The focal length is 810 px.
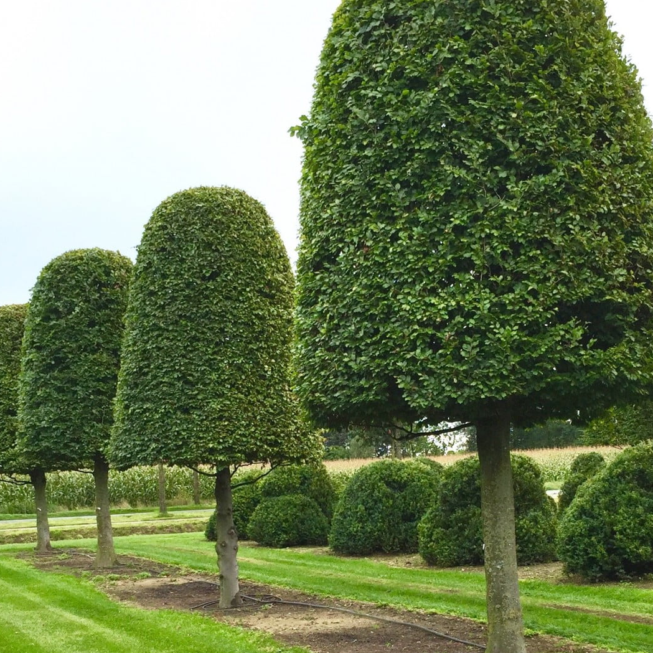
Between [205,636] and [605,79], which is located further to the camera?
[205,636]

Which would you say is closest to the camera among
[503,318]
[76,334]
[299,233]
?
[503,318]

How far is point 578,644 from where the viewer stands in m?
8.20

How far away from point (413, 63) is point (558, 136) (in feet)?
4.72

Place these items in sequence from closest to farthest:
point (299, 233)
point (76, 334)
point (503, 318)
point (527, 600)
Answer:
point (503, 318)
point (299, 233)
point (527, 600)
point (76, 334)

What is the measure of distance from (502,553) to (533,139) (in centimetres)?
361

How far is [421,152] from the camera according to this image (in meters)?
7.04

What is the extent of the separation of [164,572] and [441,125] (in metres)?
11.3

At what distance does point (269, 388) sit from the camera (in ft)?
37.3

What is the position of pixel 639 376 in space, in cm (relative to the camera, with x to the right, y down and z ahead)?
(255, 40, 659)

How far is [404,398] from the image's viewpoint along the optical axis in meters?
6.76

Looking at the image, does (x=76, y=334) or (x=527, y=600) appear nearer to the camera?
(x=527, y=600)

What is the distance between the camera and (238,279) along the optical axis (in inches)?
450

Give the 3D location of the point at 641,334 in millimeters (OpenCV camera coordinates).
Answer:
(2634, 67, 6773)

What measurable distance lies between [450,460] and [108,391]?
70.3 ft

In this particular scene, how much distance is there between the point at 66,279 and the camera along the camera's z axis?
55.2ft

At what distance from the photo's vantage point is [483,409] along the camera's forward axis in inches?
275

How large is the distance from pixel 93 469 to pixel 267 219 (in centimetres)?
814

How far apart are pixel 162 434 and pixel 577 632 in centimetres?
579

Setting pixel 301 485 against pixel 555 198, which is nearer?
pixel 555 198

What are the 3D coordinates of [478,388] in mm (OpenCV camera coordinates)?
(1218, 493, 6496)

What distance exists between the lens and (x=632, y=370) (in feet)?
21.6

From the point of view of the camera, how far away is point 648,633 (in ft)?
27.6
